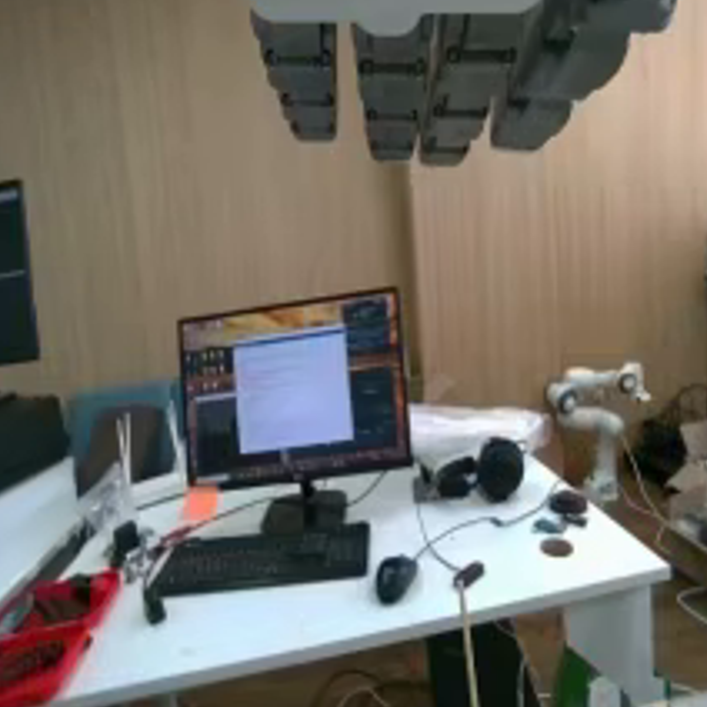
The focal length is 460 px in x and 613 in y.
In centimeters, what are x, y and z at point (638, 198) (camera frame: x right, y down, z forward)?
(168.2, -69.0, 263.5)

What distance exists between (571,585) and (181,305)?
2.281 meters

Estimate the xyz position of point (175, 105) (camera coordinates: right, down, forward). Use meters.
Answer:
(-0.966, -1.015, 2.462)

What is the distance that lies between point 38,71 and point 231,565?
2486 millimetres

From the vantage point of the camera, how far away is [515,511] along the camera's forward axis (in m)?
0.992

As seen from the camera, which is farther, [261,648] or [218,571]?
[218,571]

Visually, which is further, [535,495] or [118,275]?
[118,275]

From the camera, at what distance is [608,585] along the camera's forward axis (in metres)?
0.755

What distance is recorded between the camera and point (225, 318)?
1091mm

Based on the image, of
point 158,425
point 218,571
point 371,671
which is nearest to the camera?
point 218,571

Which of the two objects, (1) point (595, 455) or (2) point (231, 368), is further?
(1) point (595, 455)

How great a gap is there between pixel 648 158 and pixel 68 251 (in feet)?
10.878

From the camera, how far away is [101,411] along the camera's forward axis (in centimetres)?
245.0

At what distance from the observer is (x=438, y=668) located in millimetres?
1059

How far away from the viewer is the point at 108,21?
240.1cm

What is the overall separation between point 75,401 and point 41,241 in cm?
67.7

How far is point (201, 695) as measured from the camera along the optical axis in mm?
1708

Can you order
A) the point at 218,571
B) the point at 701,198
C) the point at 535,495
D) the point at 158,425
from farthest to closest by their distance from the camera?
1. the point at 701,198
2. the point at 158,425
3. the point at 535,495
4. the point at 218,571

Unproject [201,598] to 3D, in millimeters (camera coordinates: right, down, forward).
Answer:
(-286, 348, 867)

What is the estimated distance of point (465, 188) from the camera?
8.158ft

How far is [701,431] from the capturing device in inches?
89.28

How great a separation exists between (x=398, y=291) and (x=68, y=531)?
3.200 ft

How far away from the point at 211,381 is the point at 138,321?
1.691 m
